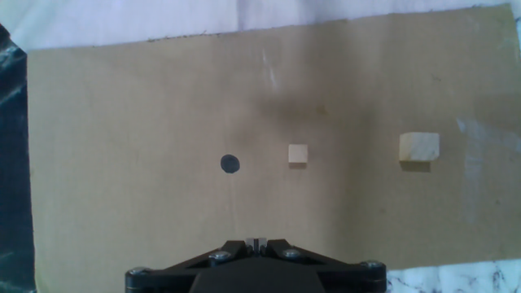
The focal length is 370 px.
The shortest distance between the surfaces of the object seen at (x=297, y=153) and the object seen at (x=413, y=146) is 0.104 m.
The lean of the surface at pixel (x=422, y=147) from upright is 74°.
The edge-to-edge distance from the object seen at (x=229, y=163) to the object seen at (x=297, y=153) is 0.056 m.
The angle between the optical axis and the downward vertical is 5°.
